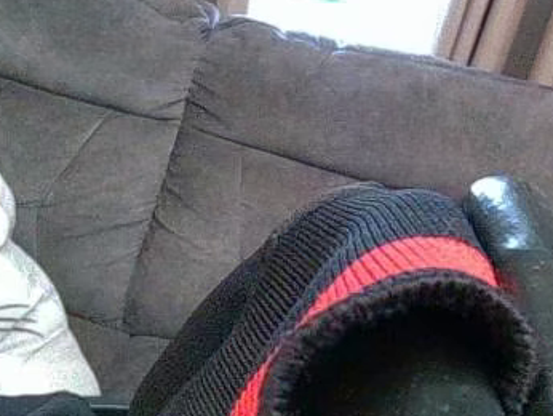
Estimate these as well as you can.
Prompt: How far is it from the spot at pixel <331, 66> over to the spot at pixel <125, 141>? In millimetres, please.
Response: About 322 millimetres

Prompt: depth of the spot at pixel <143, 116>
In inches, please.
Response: About 39.3 inches

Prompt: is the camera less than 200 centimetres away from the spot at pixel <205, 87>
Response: Yes

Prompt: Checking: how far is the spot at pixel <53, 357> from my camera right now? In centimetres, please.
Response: About 76.5 centimetres

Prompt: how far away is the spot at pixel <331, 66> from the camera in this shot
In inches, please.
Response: About 38.9 inches

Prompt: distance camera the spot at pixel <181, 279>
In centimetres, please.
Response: About 96.7 centimetres

